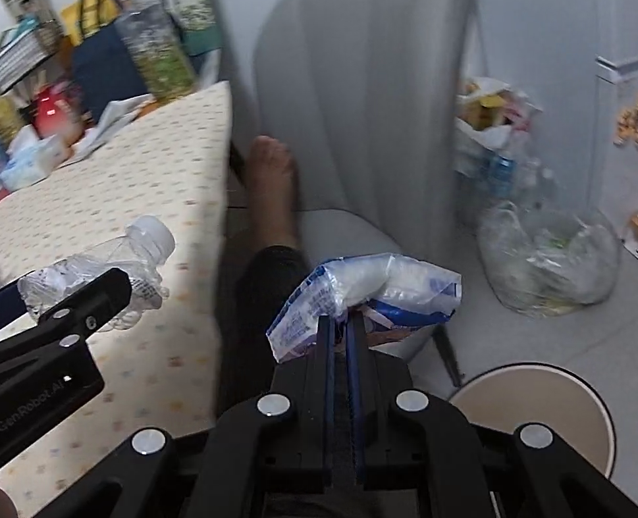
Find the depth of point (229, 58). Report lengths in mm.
990 millimeters
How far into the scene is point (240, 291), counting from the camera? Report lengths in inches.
24.8 inches
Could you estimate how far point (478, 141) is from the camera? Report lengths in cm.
91.8 centimeters
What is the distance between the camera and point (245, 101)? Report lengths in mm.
1082 millimeters
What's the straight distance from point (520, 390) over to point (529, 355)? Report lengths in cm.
43.5 centimeters
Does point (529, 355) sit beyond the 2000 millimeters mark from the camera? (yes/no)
No
